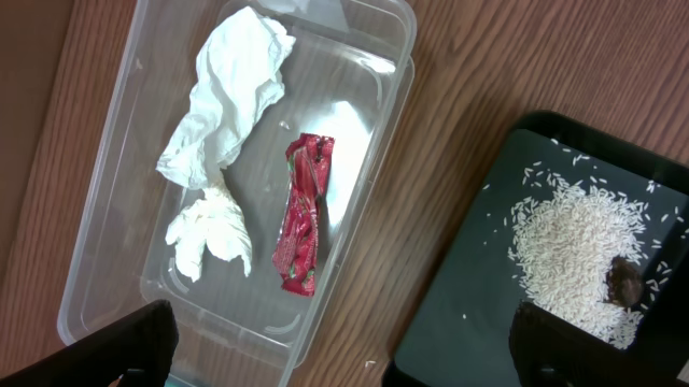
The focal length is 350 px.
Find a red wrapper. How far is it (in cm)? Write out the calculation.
Pixel: (309, 151)
Edge pixels: (290, 290), (311, 135)
Size in the image = √((311 - 290)² + (290 - 135)²) = 156 px
Real size ≈ 13.4 cm
Depth = focal length · real size / size in the image = 350 · 13.4 / 156 = 30.1 cm
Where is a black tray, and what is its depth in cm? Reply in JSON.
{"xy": [453, 350], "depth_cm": 32.0}
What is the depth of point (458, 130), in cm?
30.5
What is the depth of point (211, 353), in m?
0.37
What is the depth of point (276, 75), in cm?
30.2
